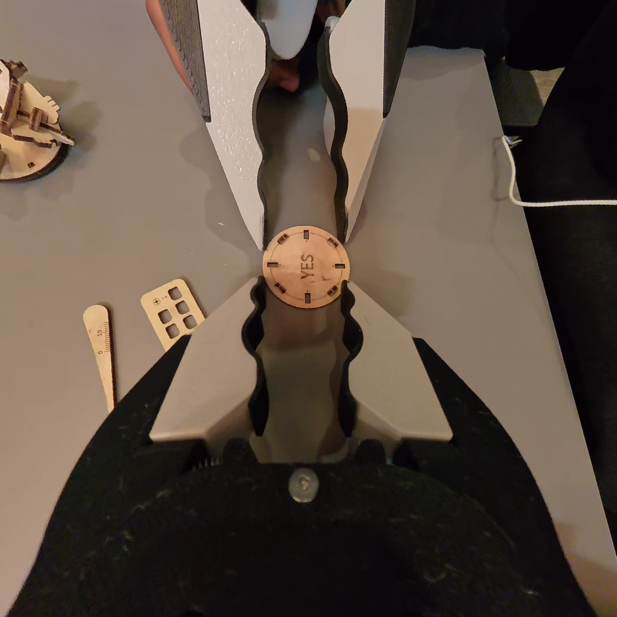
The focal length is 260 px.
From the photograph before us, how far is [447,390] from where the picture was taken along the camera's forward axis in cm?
7.4

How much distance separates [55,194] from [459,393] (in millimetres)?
224

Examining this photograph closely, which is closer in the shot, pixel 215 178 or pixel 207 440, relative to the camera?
pixel 207 440

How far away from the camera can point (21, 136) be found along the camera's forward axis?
5.02 inches

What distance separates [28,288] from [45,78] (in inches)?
5.58

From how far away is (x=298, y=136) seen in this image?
0.591 ft

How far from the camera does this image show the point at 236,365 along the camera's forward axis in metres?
0.082

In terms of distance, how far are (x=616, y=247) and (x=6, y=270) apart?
0.332m

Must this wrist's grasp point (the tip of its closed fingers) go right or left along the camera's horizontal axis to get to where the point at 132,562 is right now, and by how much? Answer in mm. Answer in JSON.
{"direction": "left", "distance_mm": 28}

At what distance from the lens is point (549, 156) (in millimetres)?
179

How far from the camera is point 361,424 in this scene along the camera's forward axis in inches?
2.80

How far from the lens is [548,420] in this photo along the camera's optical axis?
0.508ft

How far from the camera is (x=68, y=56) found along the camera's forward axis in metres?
0.172

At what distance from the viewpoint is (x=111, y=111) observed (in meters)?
0.167

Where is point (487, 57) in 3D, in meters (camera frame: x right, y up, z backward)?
(0.163, 0.229, -0.236)

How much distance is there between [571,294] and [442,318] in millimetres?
81

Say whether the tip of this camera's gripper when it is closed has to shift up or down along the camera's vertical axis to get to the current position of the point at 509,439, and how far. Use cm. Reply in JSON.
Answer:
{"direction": "down", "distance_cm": 4.6}

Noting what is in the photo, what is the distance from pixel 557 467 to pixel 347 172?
204mm

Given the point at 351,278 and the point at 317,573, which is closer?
the point at 317,573

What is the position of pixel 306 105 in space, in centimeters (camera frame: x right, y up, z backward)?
(-0.2, 14.7, -18.7)

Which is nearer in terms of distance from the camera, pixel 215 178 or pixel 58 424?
pixel 58 424

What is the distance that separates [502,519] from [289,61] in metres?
0.228

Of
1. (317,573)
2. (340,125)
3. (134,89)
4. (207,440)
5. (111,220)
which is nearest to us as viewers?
(317,573)

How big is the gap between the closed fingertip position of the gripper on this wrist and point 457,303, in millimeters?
97

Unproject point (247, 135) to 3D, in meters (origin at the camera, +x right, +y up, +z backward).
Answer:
(-0.028, 0.079, -0.118)

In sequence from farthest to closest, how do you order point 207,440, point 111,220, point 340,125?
point 111,220, point 340,125, point 207,440

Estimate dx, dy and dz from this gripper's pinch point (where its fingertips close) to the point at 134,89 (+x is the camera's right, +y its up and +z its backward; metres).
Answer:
(-0.116, 0.132, -0.020)
